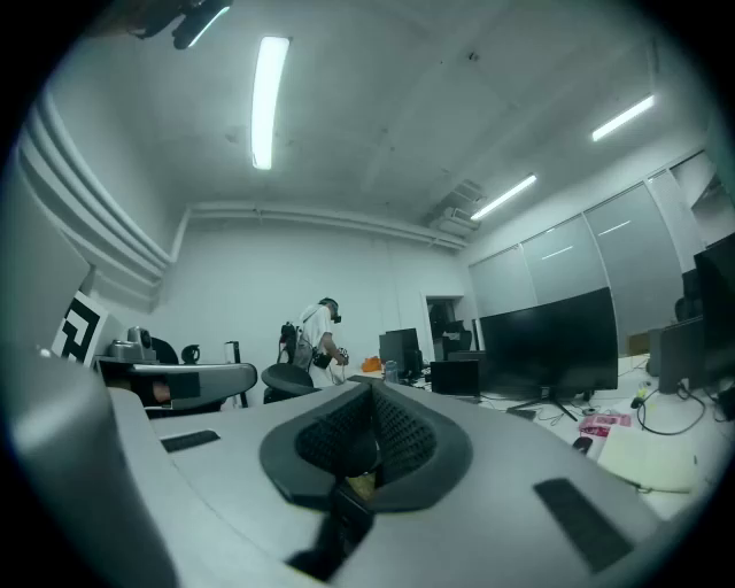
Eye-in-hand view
What's the range from the camera to the spot at pixel (397, 296) (feet)? Answer in JSON.
Answer:
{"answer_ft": 10.2}
Depth reading at the spot at pixel (443, 192) (feet)? Answer in JSON.
Answer:
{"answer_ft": 9.9}
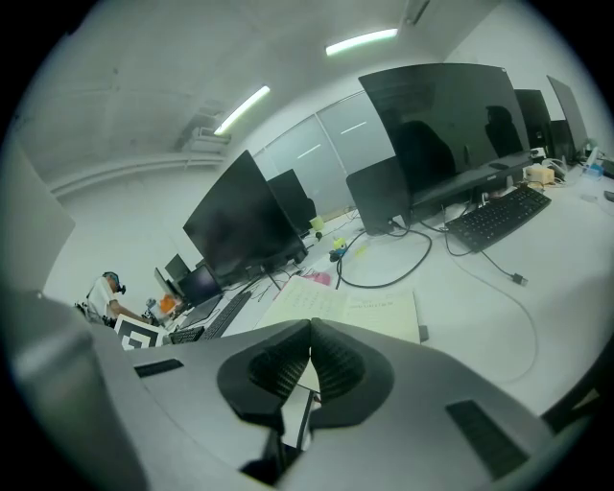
What's the range from the camera to the notebook seen at (345, 306) (feet)? Answer in JSON.
Answer:
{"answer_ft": 1.0}
Depth reading at the spot at pixel (422, 182) (feet)? Answer in JSON.
Answer:
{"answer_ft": 1.0}
